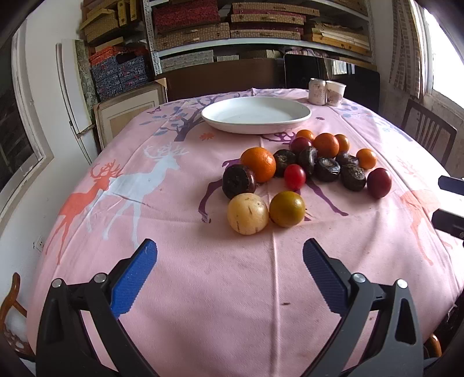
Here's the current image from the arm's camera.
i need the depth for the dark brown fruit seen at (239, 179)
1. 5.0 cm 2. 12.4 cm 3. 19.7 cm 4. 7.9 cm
3
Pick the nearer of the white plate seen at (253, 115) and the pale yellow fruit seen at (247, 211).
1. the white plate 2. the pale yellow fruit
2
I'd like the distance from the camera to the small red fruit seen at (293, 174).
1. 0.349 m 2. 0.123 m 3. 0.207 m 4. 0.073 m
3
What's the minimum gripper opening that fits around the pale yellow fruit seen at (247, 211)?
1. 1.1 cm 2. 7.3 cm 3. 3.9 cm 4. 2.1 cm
3
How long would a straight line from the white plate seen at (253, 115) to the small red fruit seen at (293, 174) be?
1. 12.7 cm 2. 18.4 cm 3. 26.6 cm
3
